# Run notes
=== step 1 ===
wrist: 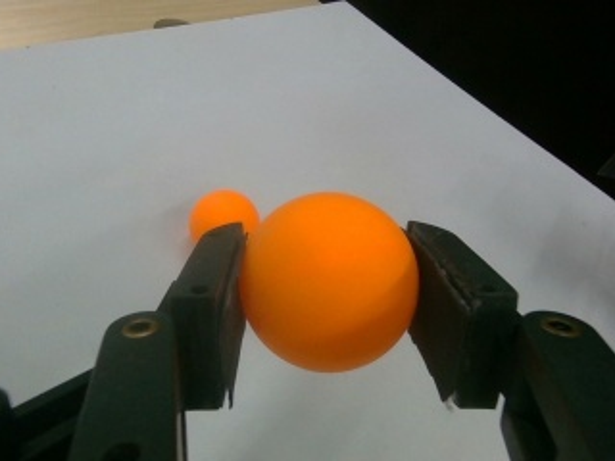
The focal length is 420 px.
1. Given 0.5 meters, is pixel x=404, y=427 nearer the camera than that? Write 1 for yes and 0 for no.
1
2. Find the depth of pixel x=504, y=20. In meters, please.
Pixel x=504, y=20 sits about 0.788 meters away.
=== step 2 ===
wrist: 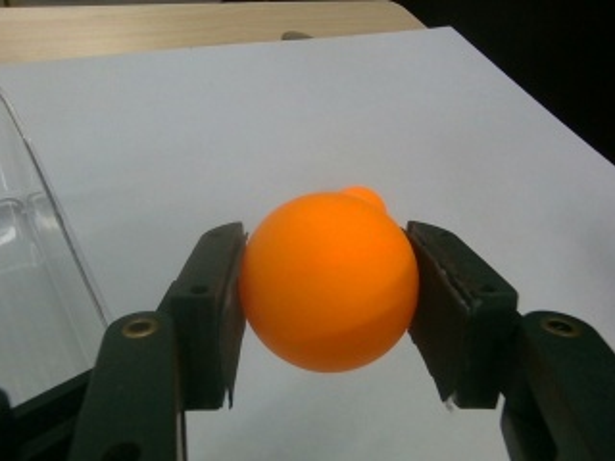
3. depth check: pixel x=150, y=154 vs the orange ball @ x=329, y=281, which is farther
Pixel x=150, y=154 is deeper.
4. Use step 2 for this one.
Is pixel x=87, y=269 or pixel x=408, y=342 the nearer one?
I'd say pixel x=87, y=269.
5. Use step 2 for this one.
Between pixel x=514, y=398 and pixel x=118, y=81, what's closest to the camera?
Looks like pixel x=514, y=398.
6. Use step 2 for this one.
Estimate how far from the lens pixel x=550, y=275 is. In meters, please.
The depth is 0.347 meters.
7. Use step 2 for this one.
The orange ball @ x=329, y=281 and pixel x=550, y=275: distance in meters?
Somewhere around 0.339 meters.
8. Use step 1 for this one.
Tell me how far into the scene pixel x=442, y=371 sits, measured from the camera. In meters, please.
Pixel x=442, y=371 sits about 0.075 meters away.
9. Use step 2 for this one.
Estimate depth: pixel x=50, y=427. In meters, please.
Depth: 0.059 meters.
